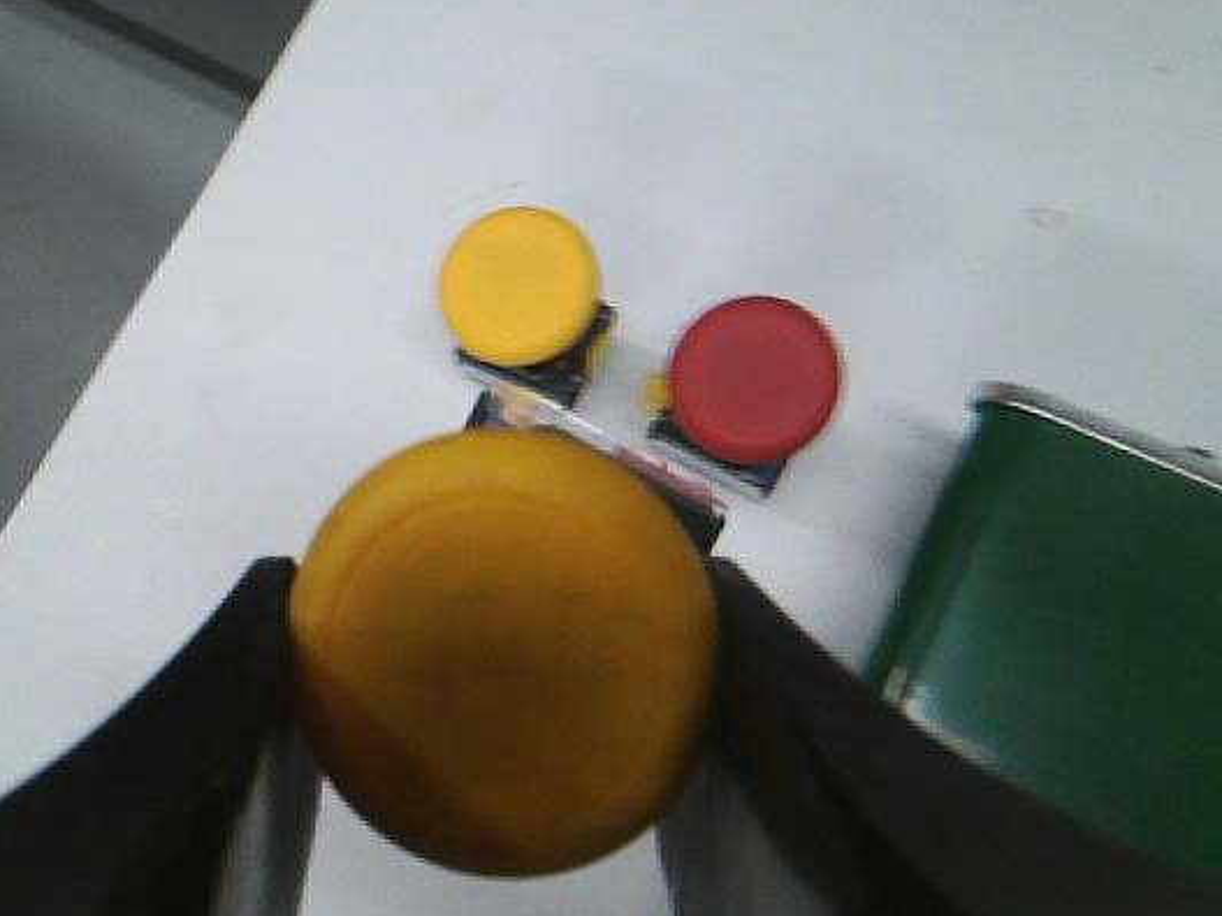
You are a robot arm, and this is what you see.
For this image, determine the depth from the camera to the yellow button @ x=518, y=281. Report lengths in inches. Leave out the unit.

10.4

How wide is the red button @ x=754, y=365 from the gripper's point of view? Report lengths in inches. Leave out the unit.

1.4

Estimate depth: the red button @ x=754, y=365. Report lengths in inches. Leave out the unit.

9.9

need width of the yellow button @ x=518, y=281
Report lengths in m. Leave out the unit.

0.037

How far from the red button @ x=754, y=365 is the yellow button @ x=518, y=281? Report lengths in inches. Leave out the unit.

2.2

